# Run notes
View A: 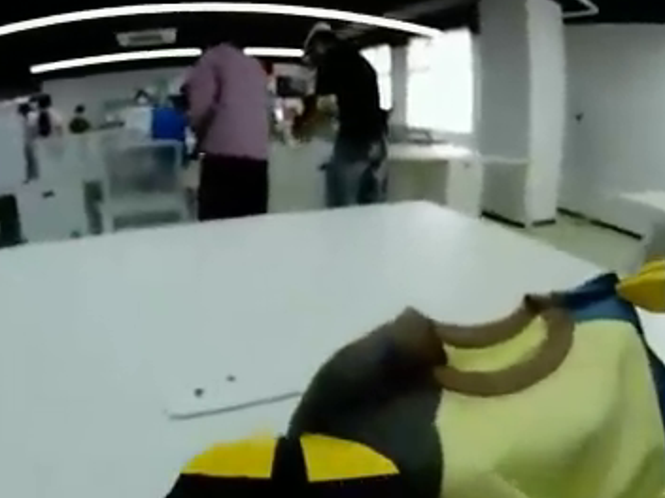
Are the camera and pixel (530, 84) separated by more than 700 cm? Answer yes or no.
no
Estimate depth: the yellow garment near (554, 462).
approximately 14 cm
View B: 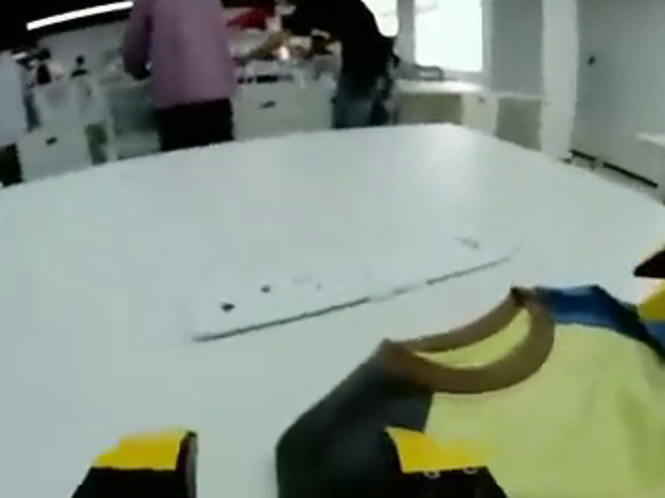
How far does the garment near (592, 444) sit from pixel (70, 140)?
approximately 218 cm
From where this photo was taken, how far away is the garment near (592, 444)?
approximately 16 cm
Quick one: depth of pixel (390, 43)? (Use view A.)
approximately 575 cm
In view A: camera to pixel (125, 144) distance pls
approximately 187 cm
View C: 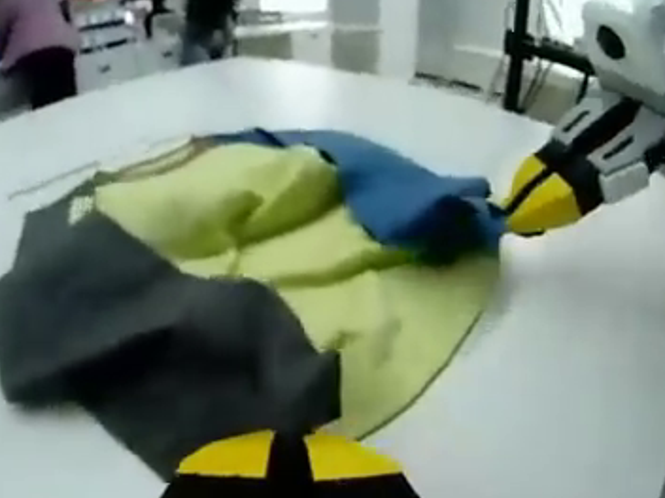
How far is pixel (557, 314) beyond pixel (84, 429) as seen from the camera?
approximately 8 cm
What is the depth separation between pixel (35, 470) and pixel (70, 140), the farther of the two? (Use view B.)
approximately 152 cm
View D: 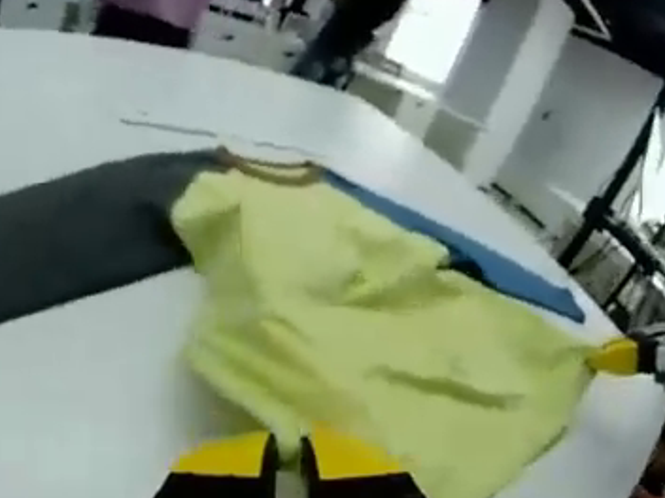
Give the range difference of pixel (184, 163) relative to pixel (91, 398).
approximately 22 cm
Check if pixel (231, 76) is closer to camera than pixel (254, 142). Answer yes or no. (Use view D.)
no
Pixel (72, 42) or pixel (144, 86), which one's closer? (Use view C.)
pixel (144, 86)
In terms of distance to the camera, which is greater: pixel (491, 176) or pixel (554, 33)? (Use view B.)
pixel (554, 33)
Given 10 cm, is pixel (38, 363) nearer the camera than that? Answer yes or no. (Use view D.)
no
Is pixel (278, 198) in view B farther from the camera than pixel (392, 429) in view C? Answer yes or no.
yes
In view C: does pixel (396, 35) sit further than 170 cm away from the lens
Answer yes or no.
yes
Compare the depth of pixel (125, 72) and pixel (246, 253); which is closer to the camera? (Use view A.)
pixel (246, 253)
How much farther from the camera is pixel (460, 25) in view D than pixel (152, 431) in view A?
440 cm
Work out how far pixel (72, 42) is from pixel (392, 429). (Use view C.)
approximately 217 cm
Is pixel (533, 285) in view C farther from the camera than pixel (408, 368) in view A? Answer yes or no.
yes
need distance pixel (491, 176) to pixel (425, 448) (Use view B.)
approximately 56 cm
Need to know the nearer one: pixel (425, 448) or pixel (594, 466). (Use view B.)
pixel (425, 448)
